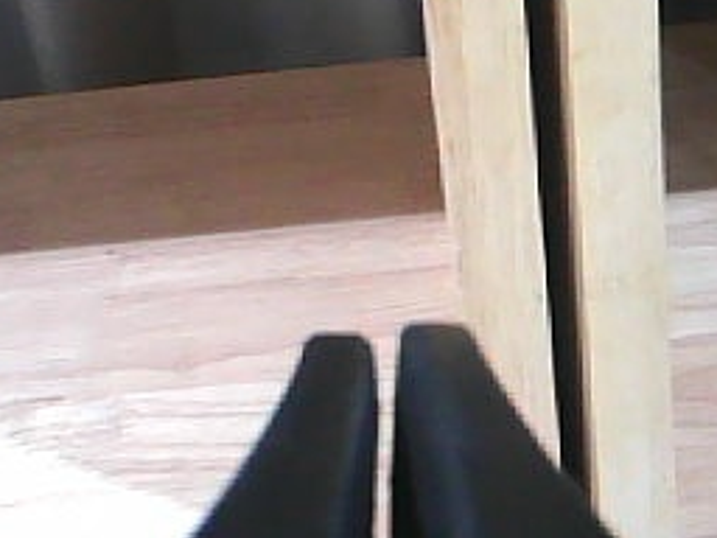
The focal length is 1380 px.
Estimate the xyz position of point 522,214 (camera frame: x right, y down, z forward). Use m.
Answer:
(0.031, -0.010, 0.262)

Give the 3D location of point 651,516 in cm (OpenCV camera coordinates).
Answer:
(6.3, 5.3, 31.0)

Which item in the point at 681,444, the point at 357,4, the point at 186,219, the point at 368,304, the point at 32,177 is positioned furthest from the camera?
the point at 357,4

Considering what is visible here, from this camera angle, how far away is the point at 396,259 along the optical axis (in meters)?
0.447

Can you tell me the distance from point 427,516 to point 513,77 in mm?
165

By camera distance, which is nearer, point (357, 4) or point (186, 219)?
point (186, 219)

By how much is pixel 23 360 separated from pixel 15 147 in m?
0.152

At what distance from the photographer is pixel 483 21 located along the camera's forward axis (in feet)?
0.789

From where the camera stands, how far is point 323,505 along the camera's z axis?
0.090 meters

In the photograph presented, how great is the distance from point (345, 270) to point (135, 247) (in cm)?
7.7

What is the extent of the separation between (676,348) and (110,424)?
158 millimetres

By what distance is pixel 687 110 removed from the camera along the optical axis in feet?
1.660

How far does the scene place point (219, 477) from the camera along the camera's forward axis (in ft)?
1.219

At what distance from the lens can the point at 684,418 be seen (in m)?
0.368

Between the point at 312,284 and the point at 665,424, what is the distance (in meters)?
0.167

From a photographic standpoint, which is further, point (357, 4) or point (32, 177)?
point (357, 4)

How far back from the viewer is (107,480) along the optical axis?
376mm

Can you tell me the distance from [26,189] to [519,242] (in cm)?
29.8

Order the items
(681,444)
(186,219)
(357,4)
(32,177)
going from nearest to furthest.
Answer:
(681,444) < (186,219) < (32,177) < (357,4)

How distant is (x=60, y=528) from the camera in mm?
364

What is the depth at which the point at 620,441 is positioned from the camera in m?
0.298

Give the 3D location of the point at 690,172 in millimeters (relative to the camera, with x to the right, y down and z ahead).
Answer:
(112, -32, 468)
